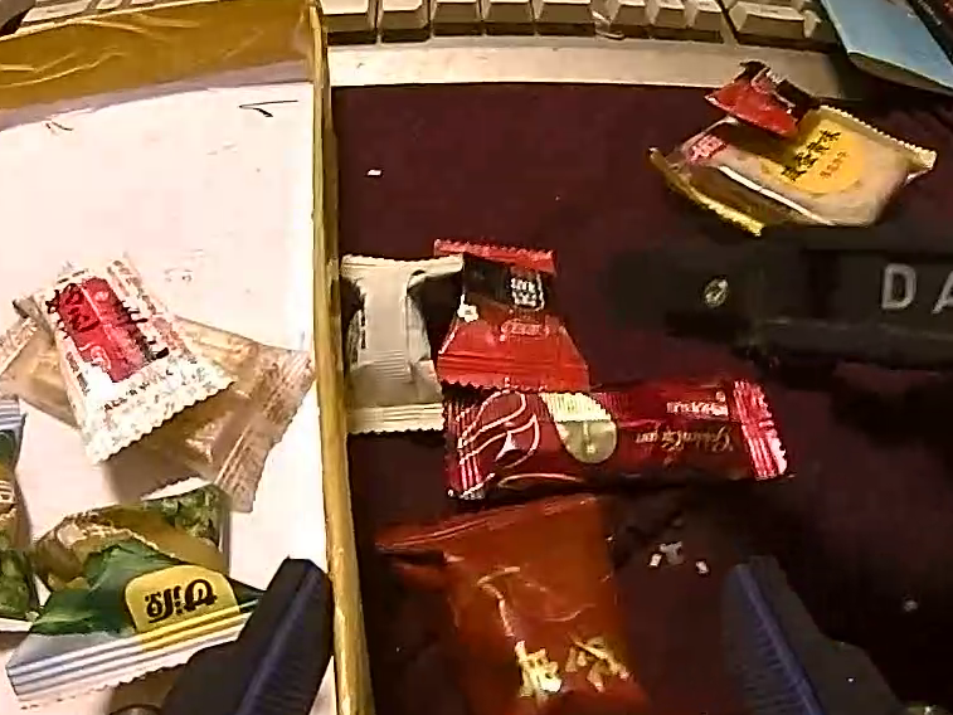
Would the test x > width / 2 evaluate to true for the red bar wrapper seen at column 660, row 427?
yes
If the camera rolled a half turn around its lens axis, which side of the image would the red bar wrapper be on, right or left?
left
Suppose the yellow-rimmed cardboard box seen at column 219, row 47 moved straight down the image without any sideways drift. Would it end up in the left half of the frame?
yes
